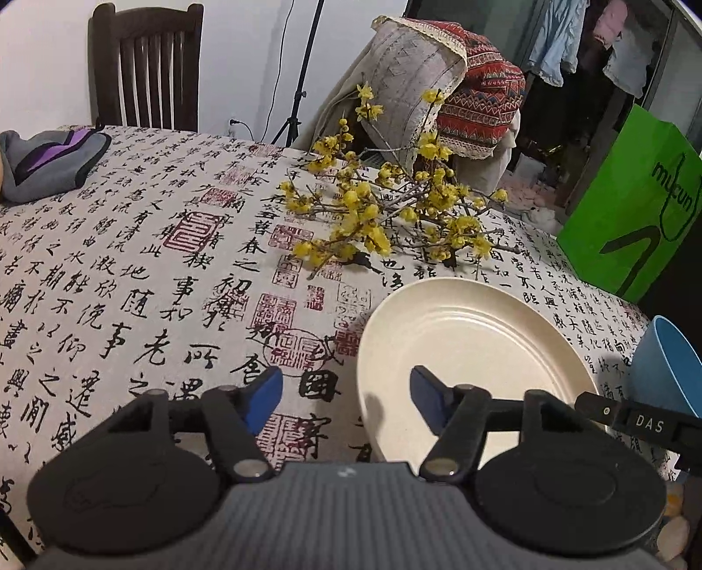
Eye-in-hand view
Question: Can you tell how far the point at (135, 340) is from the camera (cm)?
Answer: 17.6 cm

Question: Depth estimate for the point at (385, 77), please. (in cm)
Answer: 71.2 cm

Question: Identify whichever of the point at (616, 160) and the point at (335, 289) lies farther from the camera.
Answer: the point at (616, 160)

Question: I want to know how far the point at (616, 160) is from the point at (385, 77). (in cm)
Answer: 60.2 cm

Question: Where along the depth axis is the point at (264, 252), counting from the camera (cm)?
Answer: 26.5 cm

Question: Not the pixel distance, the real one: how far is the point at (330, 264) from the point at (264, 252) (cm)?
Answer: 5.6 cm

